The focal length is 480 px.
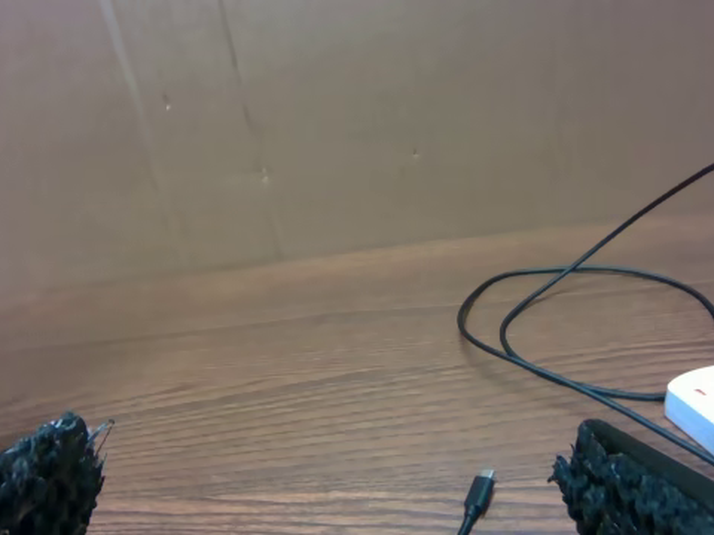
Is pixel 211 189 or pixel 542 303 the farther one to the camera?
pixel 211 189

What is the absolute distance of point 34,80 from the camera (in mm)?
585

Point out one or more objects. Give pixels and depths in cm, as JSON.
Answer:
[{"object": "plain brown board", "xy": [314, 121], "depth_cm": 58.3}]

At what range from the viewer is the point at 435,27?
53.1 centimetres

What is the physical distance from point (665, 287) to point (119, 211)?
0.648 m

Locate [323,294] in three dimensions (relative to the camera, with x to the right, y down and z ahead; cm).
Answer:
(-3.9, 3.1, 54.9)

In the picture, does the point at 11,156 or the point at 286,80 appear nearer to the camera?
the point at 286,80

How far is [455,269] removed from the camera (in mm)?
552

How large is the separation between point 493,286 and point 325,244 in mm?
239

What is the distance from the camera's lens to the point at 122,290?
0.665 metres

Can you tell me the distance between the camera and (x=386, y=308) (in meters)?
0.499

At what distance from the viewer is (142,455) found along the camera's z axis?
36.5 centimetres

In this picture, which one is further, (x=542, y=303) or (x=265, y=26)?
(x=265, y=26)

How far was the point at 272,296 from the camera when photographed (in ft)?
1.862

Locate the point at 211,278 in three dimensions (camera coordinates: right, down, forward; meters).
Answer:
(-0.196, 0.015, 0.644)

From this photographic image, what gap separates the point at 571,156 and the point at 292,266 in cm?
36.9

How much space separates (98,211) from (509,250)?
0.544m

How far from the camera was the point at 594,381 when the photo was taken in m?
0.360
